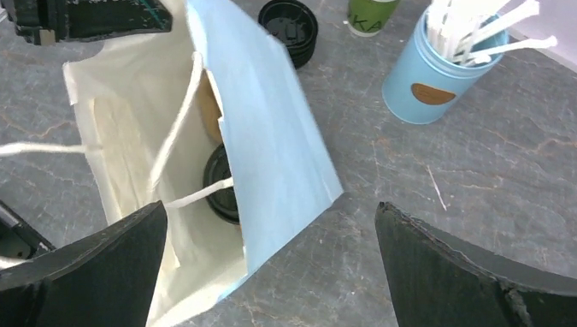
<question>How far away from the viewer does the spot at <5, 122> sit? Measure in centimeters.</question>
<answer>About 54.1 centimeters.</answer>
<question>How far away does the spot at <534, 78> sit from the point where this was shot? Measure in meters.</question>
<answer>Approximately 0.617 meters.</answer>
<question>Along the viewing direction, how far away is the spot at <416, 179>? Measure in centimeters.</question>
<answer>Around 55.1 centimeters.</answer>
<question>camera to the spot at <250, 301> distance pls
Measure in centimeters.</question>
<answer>It's about 48.4 centimeters away.</answer>
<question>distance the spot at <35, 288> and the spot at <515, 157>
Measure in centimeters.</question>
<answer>63.8 centimeters or so.</answer>
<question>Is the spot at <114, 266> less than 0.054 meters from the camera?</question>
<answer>no</answer>
